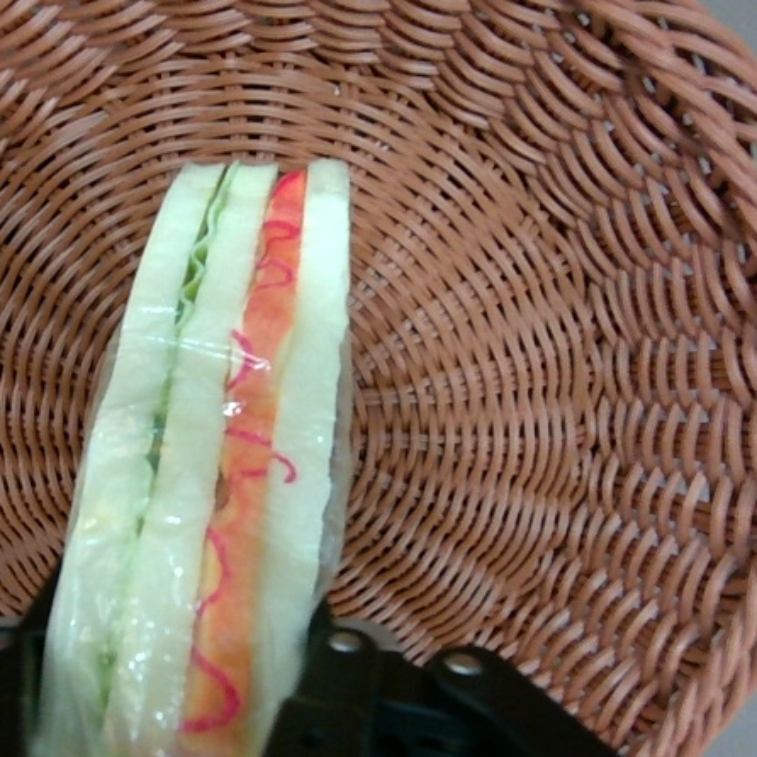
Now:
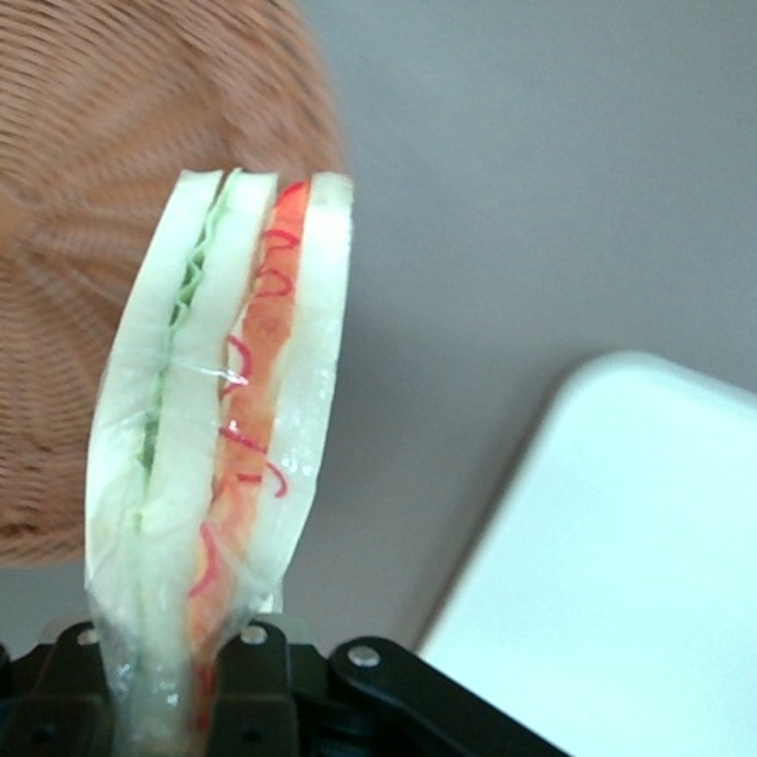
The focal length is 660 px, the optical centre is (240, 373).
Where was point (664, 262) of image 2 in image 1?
out of view
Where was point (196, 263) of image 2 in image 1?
moved
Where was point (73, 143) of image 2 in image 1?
[384, 371]
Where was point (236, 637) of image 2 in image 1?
on the gripper
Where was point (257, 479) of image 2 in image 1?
moved
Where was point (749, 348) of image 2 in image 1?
out of view
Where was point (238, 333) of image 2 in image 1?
moved
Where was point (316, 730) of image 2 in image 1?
on the gripper
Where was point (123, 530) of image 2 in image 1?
moved
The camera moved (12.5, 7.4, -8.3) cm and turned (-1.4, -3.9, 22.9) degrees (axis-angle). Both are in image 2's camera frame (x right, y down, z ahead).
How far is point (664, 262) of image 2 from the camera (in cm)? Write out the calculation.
Same point in image 1: out of view, so can't triangulate
Depth by eye ≈ 29.5 cm
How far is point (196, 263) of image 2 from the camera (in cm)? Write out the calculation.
Same point in image 1: it moved, so can't triangulate
Depth by eye ≈ 15.6 cm
